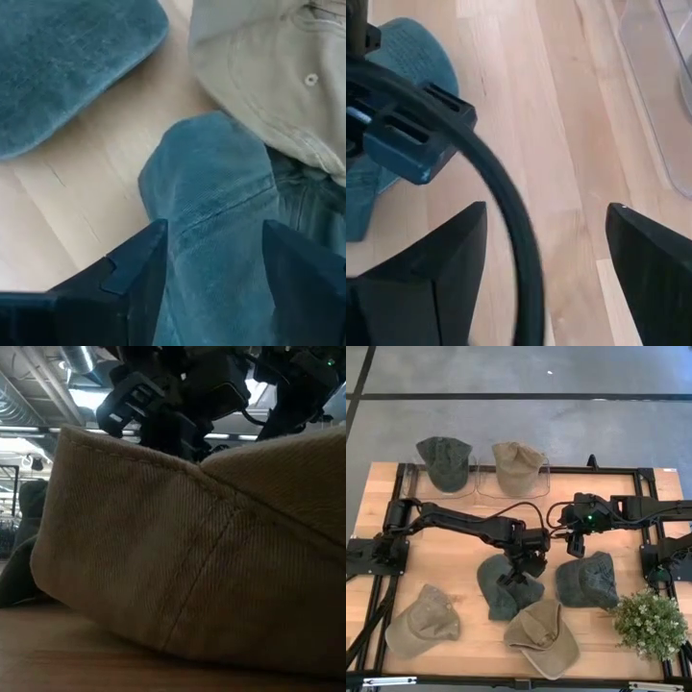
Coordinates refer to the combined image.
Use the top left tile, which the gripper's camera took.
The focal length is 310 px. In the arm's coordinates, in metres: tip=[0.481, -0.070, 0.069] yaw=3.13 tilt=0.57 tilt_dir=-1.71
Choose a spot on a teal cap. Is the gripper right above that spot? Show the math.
Teal cap: at (211, 202)
Spot straight below the gripper: (205, 232)
Offset right in the picture: about 0.003 m
Offset up in the picture: about 0.012 m
Picture right, in the arm's axes = (cos(yaw), sin(yaw)) = (cos(3.13), sin(3.13)) = (-1.000, 0.012)
Picture up, in the arm's axes = (-sin(yaw), cos(yaw)) = (-0.012, -1.000)
Move = offset right * picture right + offset up * picture up = 0.003 * (-1.000, 0.012) + 0.012 * (-0.012, -1.000) = (-0.003, -0.012) m
Goal = tip + move = (0.481, -0.070) + (-0.003, -0.012) = (0.478, -0.082) m
Distance to move = sqrt((-0.003)^2 + (-0.012)^2) = 0.012 m
Lined up (within 0.02 m)? 0.012 < 0.02, so yes
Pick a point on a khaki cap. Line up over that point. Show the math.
Khaki cap: at (335, 86)
Spot straight below the gripper: (205, 232)
Offset right in the picture: about 0.085 m
Offset up in the picture: about 0.086 m
Picture right, in the arm's axes = (cos(yaw), sin(yaw)) = (cos(3.13), sin(3.13)) = (-1.000, 0.012)
Picture up, in the arm's axes = (-sin(yaw), cos(yaw)) = (-0.012, -1.000)
Move = offset right * picture right + offset up * picture up = 0.085 * (-1.000, 0.012) + 0.086 * (-0.012, -1.000) = (-0.086, -0.085) m
Goal = tip + move = (0.481, -0.070) + (-0.086, -0.085) = (0.395, -0.155) m
Distance to move = sqrt((-0.086)^2 + (-0.085)^2) = 0.121 m
Lined up already (within 0.02 m)? 0.121 >= 0.02, so no
